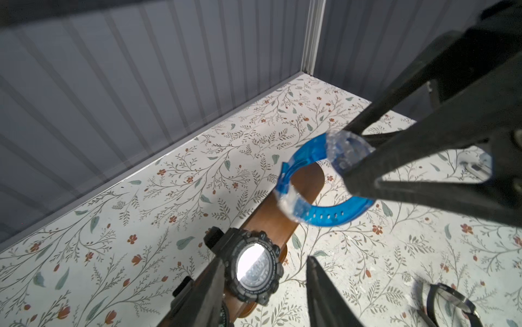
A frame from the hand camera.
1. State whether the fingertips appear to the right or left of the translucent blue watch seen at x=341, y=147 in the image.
Left
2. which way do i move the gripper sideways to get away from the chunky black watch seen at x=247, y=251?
Right
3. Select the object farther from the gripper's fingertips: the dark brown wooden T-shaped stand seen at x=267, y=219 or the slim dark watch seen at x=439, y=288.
The slim dark watch
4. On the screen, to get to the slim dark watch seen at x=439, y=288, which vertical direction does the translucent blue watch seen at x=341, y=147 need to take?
Down
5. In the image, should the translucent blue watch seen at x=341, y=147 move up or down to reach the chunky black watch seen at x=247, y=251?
Down
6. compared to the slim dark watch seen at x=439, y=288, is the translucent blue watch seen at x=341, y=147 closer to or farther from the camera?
Closer
